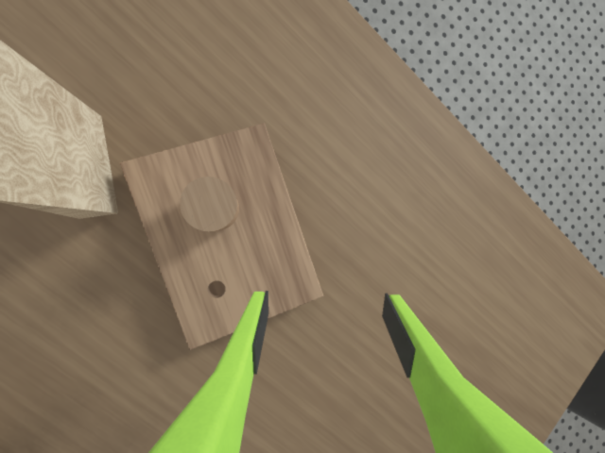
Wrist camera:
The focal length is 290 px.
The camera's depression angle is 79 deg.
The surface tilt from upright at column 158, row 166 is 90 deg.
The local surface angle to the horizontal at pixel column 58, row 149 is 90 deg.
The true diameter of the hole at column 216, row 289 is 0.4 inches.
